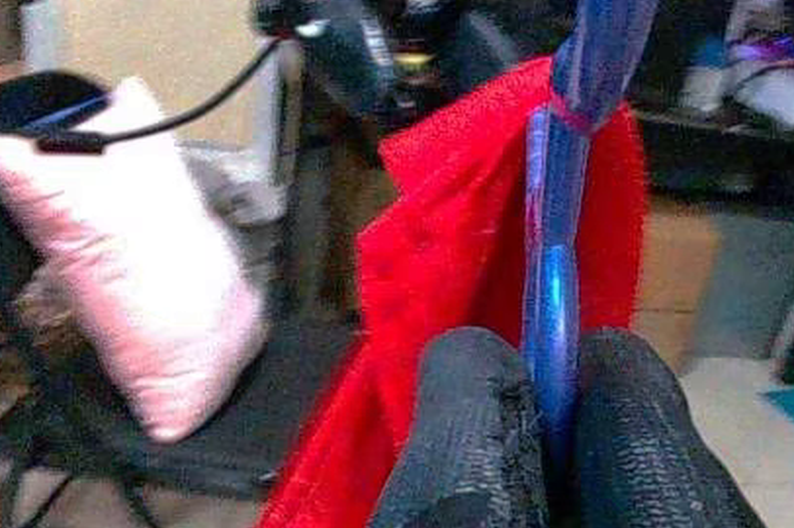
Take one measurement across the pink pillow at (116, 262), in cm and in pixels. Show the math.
Physical size ≈ 18.8 cm
Edge pixels: (67, 294), (206, 206)
Size in pixels = √((206 - 67)² + (294 - 206)²) = 165 px
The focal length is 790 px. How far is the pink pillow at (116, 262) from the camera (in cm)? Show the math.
Depth = focal length · physical size / size in pixels = 790 · 18.8 / 165 = 90.0 cm
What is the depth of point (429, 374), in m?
0.08
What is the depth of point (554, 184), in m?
0.09
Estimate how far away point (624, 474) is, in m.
0.07
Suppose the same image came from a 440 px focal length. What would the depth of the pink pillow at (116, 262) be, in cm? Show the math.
Depth = focal length · physical size / size in pixels = 440 · 18.8 / 165 = 50.1 cm
